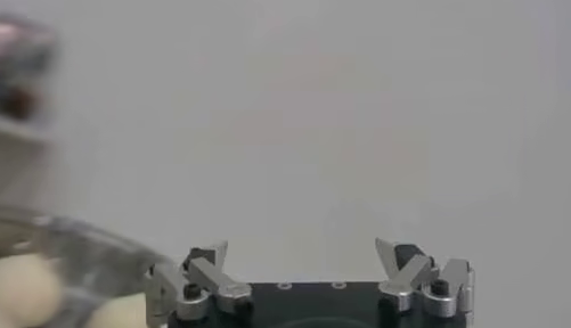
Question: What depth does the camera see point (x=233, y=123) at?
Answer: 73.3 cm

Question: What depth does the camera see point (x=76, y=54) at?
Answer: 100.6 cm

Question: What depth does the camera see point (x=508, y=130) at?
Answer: 53.4 cm

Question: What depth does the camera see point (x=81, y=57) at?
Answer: 99.4 cm

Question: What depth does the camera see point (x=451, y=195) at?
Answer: 54.0 cm

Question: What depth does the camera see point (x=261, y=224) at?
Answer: 65.4 cm

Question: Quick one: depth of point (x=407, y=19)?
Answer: 64.1 cm

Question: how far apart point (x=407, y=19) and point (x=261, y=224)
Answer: 43.3 cm

